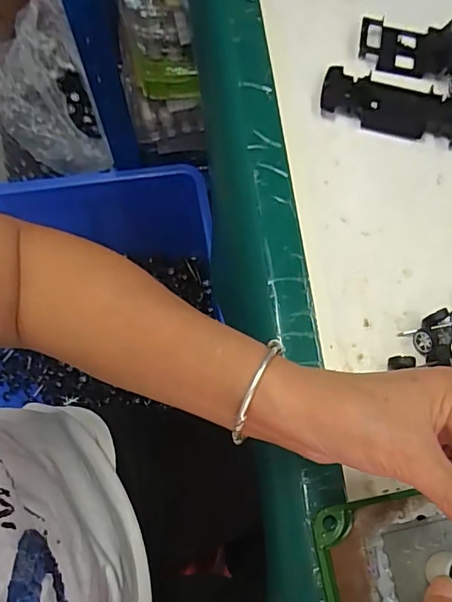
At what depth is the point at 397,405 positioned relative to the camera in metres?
0.223

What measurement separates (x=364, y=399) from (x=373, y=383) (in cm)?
1.2

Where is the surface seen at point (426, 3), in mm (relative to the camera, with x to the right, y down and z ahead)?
(183, -242, 512)

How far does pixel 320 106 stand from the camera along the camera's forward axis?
18.28 inches

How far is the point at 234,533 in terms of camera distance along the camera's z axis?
52.9 centimetres

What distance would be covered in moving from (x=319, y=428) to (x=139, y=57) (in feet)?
2.600

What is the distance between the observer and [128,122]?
1.014m

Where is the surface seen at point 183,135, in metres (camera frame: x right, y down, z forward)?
(-0.066, -0.264, 1.031)

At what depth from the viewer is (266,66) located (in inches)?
19.33

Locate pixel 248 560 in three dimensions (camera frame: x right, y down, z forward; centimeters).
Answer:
(2.7, 31.7, 52.8)

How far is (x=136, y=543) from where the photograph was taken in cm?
41.2

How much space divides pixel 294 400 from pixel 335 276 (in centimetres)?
17.6

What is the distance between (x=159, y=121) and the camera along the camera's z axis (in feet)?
3.258

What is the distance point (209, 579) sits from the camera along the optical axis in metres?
0.520

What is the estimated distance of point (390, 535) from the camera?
0.891 ft

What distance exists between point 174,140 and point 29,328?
0.775 m
